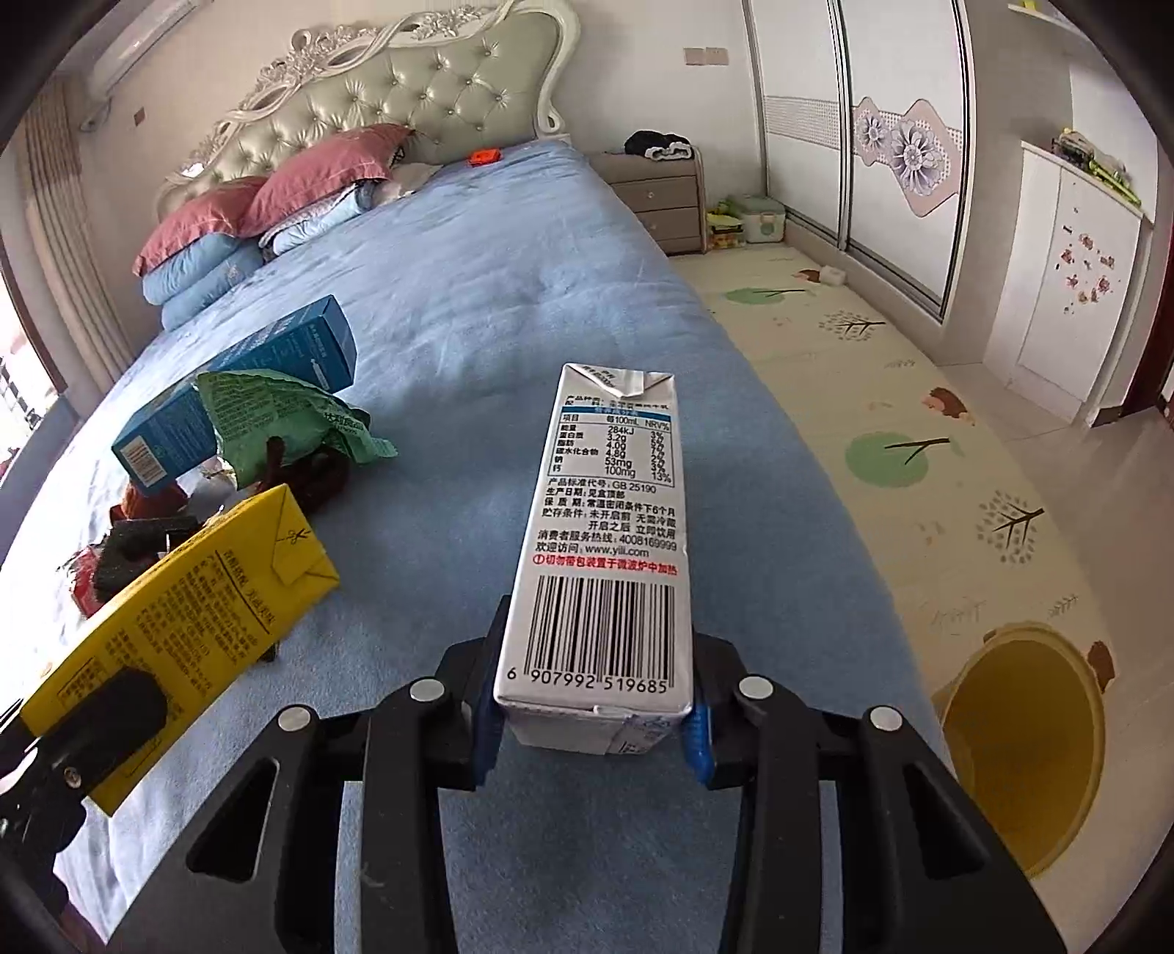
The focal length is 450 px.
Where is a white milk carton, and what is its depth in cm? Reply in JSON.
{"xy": [596, 654], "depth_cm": 8.0}
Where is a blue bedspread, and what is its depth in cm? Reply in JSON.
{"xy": [515, 269], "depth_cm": 37.7}
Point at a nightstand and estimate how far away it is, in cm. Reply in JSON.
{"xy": [666, 194], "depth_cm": 137.7}
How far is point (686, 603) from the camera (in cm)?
8.9
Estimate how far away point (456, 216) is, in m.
0.622
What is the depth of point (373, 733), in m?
0.063
